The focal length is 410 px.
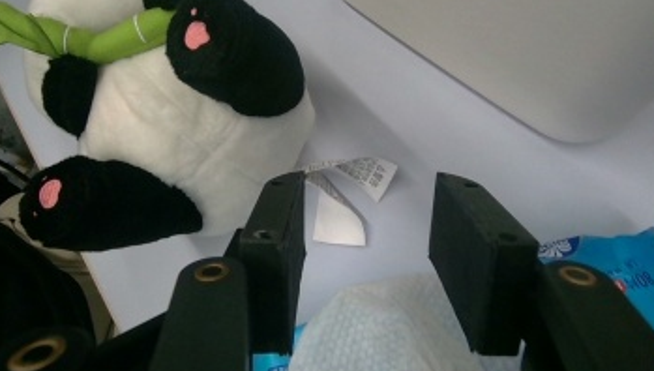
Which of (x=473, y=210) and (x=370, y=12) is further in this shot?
(x=370, y=12)

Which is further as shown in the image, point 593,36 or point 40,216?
point 40,216

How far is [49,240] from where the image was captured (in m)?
0.185

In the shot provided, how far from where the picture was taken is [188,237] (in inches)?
11.42

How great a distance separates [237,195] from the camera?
9.06 inches

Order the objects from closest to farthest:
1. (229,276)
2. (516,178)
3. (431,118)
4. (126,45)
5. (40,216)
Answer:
1. (229,276)
2. (40,216)
3. (126,45)
4. (516,178)
5. (431,118)

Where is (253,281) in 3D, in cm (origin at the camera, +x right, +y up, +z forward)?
(-1.4, -1.8, 7.6)

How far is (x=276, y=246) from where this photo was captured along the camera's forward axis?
0.074m

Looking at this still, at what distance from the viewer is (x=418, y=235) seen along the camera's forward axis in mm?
255

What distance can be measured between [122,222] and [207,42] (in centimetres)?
9.5

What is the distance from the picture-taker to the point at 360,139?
0.930ft

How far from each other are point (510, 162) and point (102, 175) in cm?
23.1

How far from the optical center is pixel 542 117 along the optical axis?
0.762 feet

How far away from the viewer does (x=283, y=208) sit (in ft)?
0.289

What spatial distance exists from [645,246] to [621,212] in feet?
0.235

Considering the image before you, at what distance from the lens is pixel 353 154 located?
281 mm

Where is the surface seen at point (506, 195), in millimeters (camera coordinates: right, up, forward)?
(111, -6, 249)

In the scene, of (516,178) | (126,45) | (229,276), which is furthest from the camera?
(516,178)

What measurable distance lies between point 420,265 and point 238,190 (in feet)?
0.386

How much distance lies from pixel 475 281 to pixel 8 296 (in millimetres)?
437

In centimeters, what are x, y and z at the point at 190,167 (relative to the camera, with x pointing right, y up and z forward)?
(-7.1, 0.9, 21.1)

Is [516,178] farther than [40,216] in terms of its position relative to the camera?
Yes

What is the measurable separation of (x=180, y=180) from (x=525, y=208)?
0.199 meters
